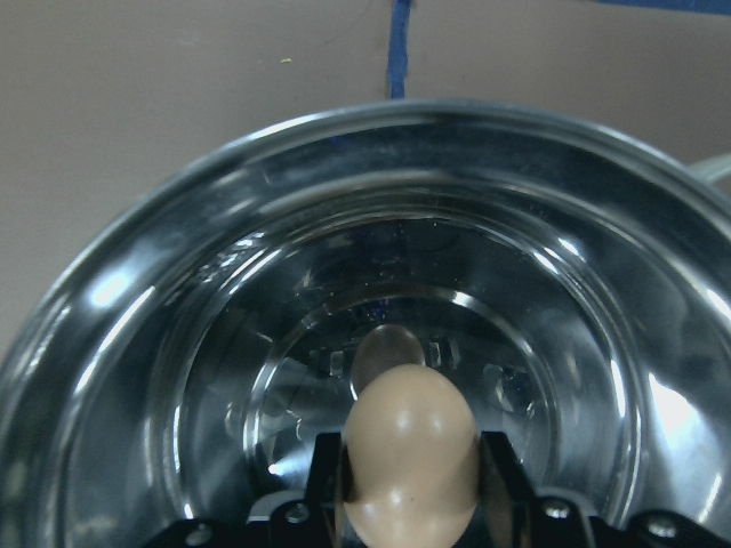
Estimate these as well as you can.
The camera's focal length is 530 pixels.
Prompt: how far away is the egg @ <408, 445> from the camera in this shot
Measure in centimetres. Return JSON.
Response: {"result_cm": 14.5}

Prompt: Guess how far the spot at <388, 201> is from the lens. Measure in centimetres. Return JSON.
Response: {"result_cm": 18.3}

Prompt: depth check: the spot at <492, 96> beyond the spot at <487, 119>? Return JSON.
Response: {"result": true}

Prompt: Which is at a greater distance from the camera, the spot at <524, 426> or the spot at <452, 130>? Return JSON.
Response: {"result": "spot at <524, 426>"}

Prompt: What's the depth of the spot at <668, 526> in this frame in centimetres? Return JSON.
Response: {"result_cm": 10.2}

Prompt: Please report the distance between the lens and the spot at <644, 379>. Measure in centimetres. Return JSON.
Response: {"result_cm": 19.4}

